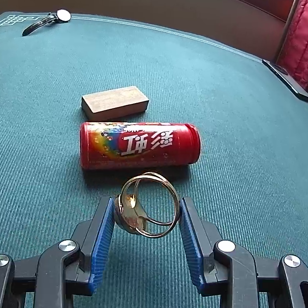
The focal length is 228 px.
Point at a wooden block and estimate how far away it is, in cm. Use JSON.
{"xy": [115, 101], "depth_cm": 20.4}
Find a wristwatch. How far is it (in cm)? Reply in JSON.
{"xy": [48, 20], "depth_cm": 33.9}
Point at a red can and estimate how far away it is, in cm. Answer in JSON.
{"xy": [139, 145], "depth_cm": 15.7}
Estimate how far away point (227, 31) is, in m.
0.624
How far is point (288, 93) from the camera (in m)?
0.408
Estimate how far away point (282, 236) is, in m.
0.158
